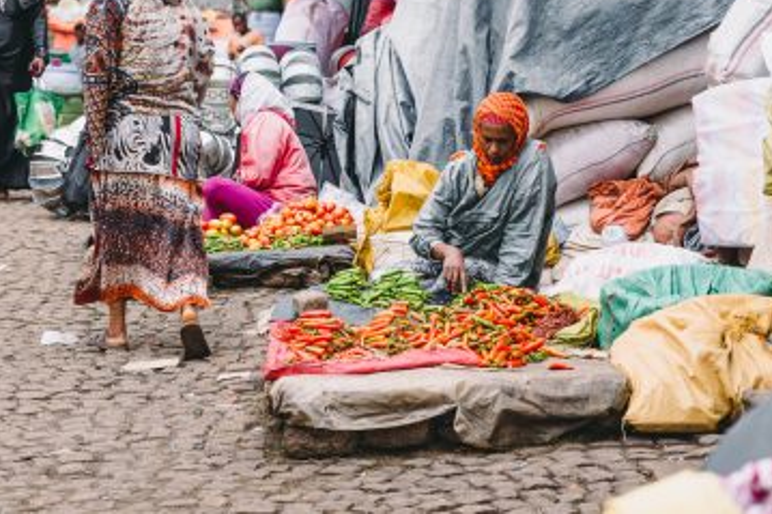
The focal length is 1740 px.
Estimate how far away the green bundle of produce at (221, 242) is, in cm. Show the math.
Edges: (204, 243), (243, 243)
True size ~ 20.9 cm
Size in pixels = 243 - 204 = 39 px
Distance from the camera = focal length * true size / size in pixels = 1740 * 20.9 / 39 = 932.5 cm
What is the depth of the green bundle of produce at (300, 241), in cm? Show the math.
Edges: (272, 246), (324, 238)
True size ~ 28.1 cm
Size in pixels = sqrt((324 - 272)**2 + (246 - 238)**2) = 53 px
Distance from the camera = focal length * true size / size in pixels = 1740 * 28.1 / 53 = 922.5 cm
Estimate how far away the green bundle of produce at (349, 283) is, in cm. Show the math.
Edges: (324, 286), (368, 286)
True size ~ 19.3 cm
Size in pixels = 368 - 324 = 44 px
Distance from the camera = focal length * true size / size in pixels = 1740 * 19.3 / 44 = 763.2 cm
